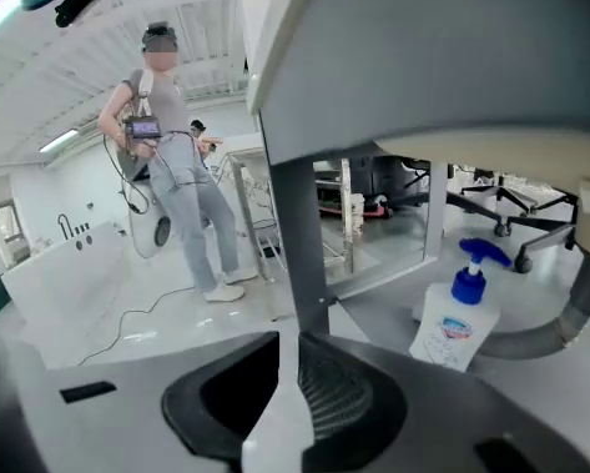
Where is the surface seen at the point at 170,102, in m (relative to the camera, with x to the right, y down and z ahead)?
(-0.539, -0.591, 0.628)

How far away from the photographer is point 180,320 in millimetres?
927

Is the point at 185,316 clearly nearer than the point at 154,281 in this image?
Yes

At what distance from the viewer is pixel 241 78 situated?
3.12 m

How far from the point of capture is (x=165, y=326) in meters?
0.89

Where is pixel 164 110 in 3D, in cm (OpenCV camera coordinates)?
(-55.1, -54.2, 61.2)

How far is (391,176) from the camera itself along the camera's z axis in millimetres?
1043

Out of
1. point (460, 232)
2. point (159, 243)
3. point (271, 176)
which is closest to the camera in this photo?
point (271, 176)

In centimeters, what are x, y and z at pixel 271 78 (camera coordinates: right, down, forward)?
(-2.0, -14.4, 14.1)

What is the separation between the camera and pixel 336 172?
899mm

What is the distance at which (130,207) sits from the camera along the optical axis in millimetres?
742

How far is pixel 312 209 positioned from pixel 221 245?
914mm

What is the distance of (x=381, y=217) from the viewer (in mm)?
1065

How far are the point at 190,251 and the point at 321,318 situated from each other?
2.463 ft

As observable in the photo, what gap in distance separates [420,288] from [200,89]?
496.0cm

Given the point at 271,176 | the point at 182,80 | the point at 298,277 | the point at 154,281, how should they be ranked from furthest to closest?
1. the point at 182,80
2. the point at 154,281
3. the point at 298,277
4. the point at 271,176

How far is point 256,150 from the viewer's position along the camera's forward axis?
59.4cm

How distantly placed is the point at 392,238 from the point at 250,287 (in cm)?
87.1

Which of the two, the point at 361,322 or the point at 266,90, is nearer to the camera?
the point at 266,90

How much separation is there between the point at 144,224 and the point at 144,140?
0.44m

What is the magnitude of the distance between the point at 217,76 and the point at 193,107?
103.1 centimetres

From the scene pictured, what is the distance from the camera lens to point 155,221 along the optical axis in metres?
0.85

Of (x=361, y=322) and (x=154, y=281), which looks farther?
(x=154, y=281)
